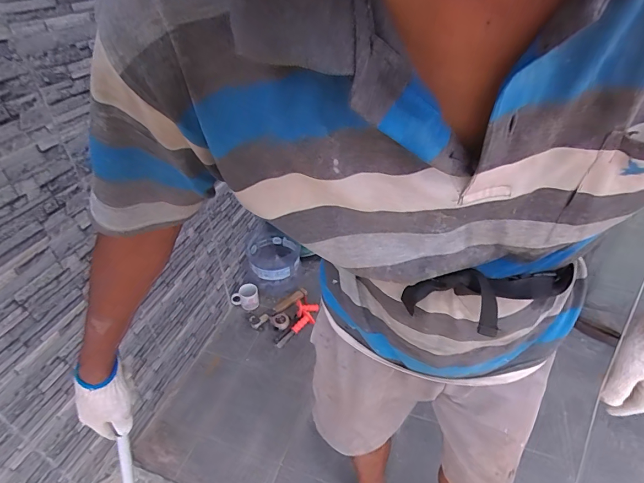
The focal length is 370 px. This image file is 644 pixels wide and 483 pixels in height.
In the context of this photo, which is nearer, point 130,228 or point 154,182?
point 154,182

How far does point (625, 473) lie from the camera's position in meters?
1.13

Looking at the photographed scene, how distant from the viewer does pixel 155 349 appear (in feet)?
3.96

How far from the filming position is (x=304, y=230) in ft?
1.12

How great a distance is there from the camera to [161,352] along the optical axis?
1.24 meters

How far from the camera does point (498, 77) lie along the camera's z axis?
19.8cm

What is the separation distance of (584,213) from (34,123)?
0.92 m

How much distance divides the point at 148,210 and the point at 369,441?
0.66m

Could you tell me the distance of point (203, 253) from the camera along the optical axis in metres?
1.38

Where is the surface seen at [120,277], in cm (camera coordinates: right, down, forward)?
(-25.0, 4.5, 46.7)

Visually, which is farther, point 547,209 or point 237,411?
point 237,411

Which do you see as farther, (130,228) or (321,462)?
(321,462)

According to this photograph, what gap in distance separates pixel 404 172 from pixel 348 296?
274mm

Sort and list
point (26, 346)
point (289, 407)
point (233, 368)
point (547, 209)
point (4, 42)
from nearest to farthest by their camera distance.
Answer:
point (547, 209), point (4, 42), point (26, 346), point (289, 407), point (233, 368)

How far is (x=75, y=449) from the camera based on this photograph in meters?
0.96

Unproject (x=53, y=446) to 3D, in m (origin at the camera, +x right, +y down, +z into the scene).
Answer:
(-0.638, 0.487, 0.892)

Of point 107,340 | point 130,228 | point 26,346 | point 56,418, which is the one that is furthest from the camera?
point 56,418

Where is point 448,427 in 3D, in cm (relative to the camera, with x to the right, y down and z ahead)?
(21.6, 31.6, 63.1)

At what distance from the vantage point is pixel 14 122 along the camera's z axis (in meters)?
0.71

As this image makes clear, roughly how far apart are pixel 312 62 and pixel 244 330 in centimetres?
149.5

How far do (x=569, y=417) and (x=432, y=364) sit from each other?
1.07 m

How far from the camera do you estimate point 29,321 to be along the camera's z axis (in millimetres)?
792

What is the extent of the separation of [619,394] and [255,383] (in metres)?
1.16
